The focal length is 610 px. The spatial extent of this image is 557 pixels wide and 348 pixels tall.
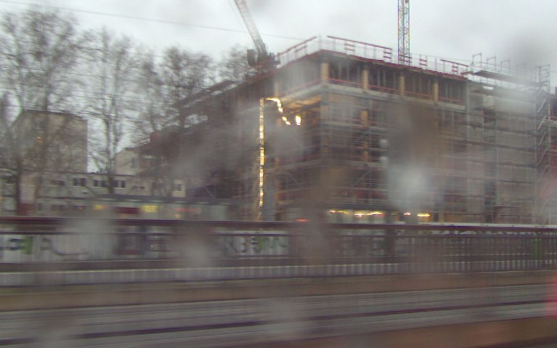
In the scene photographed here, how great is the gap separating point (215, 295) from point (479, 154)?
67.4 m

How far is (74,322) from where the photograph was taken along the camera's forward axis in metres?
9.83

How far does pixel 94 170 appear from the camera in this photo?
6888 centimetres

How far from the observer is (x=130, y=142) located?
5001cm

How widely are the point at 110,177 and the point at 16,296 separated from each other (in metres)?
54.0

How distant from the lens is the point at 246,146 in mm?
53275

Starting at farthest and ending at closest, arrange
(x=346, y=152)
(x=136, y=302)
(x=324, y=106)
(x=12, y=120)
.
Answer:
(x=346, y=152) → (x=324, y=106) → (x=12, y=120) → (x=136, y=302)

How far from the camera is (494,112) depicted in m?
79.2

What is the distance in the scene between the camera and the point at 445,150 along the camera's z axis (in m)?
70.7

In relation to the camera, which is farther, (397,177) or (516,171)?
(516,171)

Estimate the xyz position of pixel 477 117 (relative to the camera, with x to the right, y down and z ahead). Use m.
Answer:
(23.68, -6.41, 77.18)

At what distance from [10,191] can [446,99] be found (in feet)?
164

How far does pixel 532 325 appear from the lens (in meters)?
7.48

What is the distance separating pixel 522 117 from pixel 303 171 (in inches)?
1199

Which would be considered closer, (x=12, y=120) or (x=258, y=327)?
(x=258, y=327)

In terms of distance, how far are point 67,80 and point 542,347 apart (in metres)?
8.75

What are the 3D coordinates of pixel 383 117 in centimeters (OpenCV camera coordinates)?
(277, -143, 1688)

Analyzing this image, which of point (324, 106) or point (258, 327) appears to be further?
point (324, 106)

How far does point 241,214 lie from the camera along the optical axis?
75716mm

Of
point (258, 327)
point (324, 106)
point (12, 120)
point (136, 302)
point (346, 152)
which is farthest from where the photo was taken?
point (346, 152)

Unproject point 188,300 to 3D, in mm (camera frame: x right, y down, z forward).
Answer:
(-1703, 2276, 11137)

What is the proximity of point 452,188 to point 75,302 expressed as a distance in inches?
2569

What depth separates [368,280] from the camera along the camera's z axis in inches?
551
